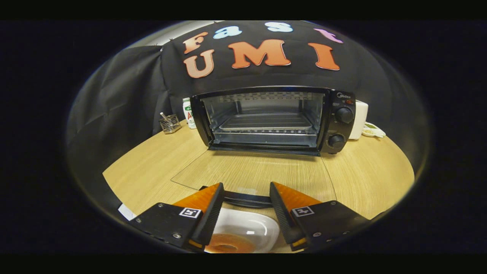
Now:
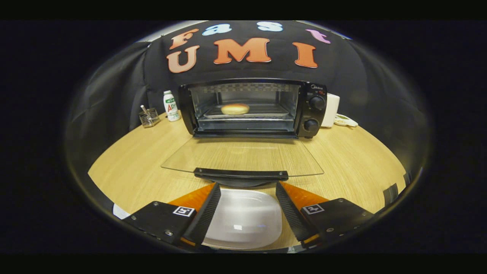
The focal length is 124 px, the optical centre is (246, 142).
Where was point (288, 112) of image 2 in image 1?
[311, 125]
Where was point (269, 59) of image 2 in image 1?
[288, 62]
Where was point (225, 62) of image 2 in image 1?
[243, 66]
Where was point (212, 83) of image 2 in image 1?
[228, 93]
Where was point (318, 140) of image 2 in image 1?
[342, 156]
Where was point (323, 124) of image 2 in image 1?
[350, 136]
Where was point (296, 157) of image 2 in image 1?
[314, 177]
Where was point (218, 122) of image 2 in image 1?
[235, 135]
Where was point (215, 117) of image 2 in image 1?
[230, 130]
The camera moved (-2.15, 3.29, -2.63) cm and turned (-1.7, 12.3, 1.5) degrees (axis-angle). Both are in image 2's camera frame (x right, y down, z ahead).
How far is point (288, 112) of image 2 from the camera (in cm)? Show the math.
Match in image 1: (311, 125)
Lens distortion: too large to triangulate
Estimated depth ≈ 32.2 cm
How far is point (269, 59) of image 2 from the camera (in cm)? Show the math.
Match in image 1: (288, 62)
Lens distortion: too large to triangulate
Estimated depth ≈ 59.8 cm
